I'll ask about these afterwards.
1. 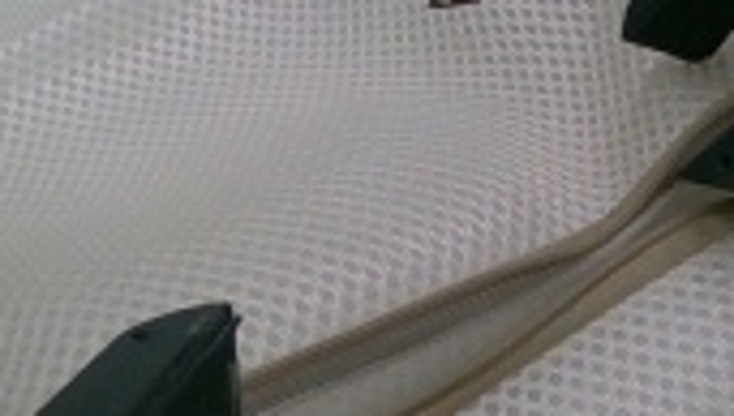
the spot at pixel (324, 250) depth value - 19 cm
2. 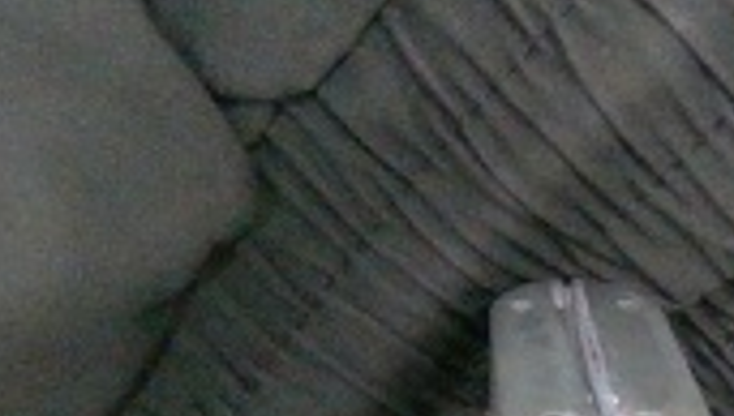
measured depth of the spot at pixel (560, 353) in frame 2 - 9 cm
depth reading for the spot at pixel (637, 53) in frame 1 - 21 cm
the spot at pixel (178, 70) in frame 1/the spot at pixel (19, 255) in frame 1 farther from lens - the spot at pixel (178, 70) in frame 1
